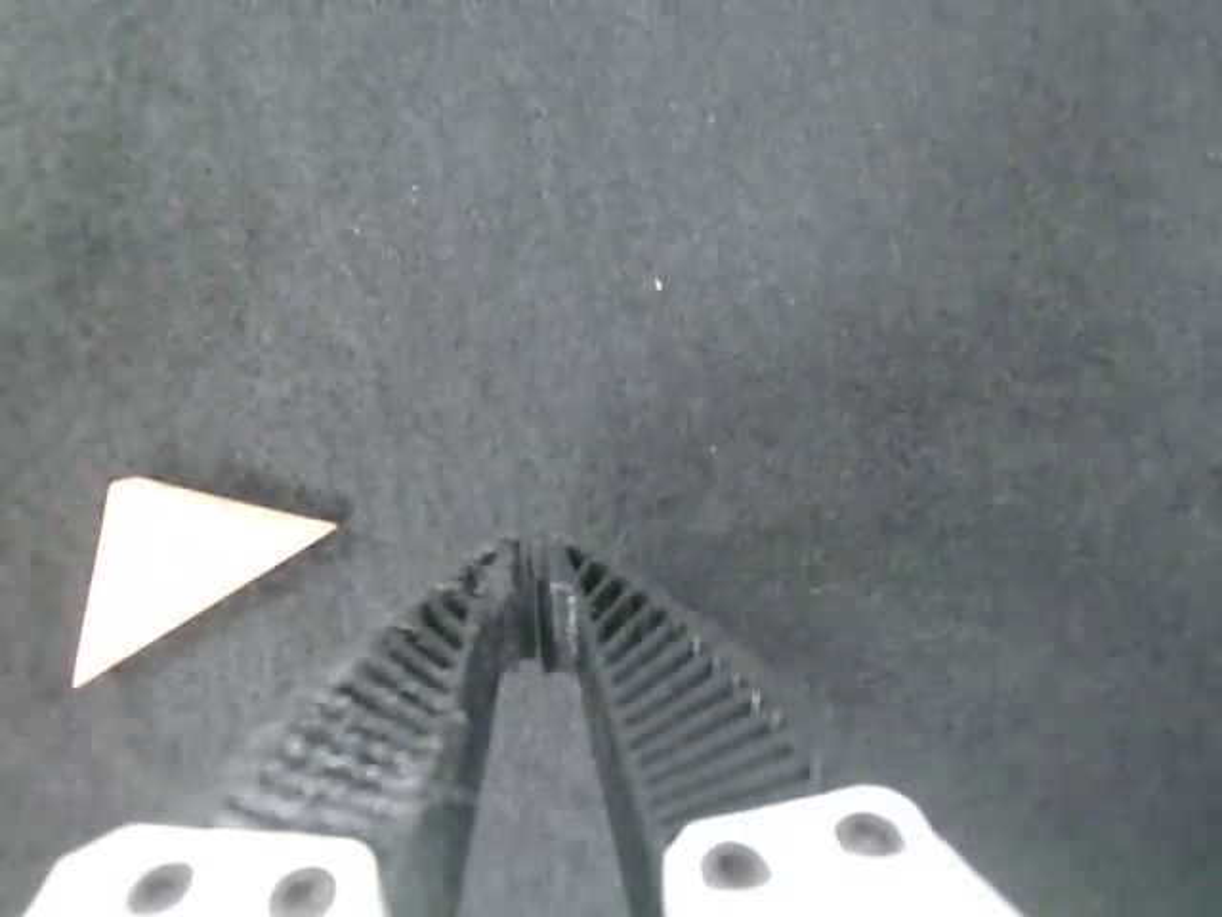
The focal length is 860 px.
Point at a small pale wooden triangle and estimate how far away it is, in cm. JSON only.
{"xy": [180, 549], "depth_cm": 13.8}
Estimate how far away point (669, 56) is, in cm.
14.2
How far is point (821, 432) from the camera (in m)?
0.143
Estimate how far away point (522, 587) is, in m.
0.120
